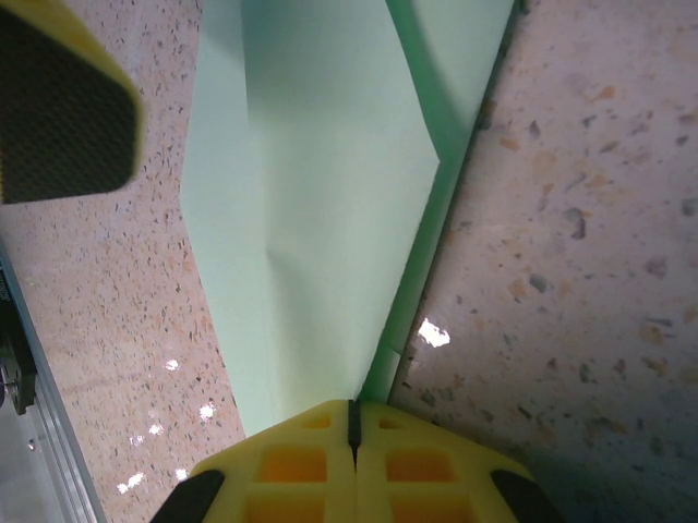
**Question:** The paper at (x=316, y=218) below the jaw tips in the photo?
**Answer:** no

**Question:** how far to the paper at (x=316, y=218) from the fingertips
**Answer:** around 4.6cm

